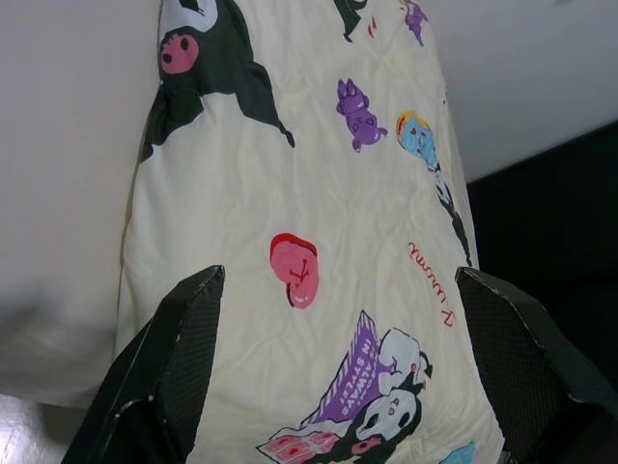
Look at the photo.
Depth check: which is nearer the camera, pixel 336,445 or pixel 64,384?
=> Pixel 64,384
Pixel 299,277: less than 57 cm from camera? Reply YES or NO.
=> YES
Distance of pixel 135,105 from the lens?
=> 32.5 cm
At what distance from the camera does pixel 291,326 appear?
=> 35.4 cm
camera to pixel 126,372 distance pls
=> 6.8 cm
distance from pixel 126,372 to pixel 291,326?
=> 29.5 cm
how far away is pixel 18,428 from the camera in this shot
=> 53.4 cm
So how far is pixel 64,384 from pixel 299,277?
=> 22.7 cm
